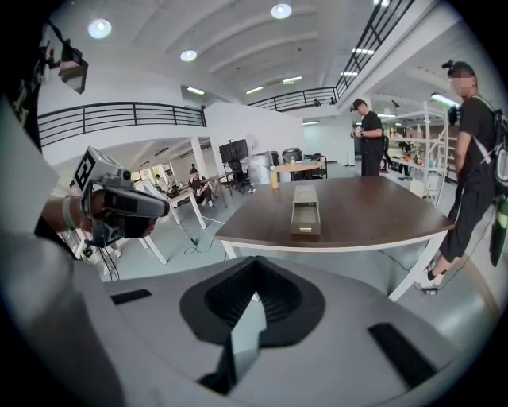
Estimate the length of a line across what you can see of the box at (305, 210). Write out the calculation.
Actual size ≈ 12.6 cm
Edges: (292, 210), (318, 210)
Size in the image = 318 − 292 = 26 px
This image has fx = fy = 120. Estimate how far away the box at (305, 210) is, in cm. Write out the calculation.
Depth = focal length × actual size ÷ size in the image = 120 × 12.6 ÷ 26 = 58.2 cm
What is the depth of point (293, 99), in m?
4.659
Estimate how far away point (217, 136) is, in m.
4.790
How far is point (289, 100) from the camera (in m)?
4.774
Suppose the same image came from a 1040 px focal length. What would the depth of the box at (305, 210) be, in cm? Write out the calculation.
Depth = focal length × actual size ÷ size in the image = 1040 × 12.6 ÷ 26 = 504.0 cm
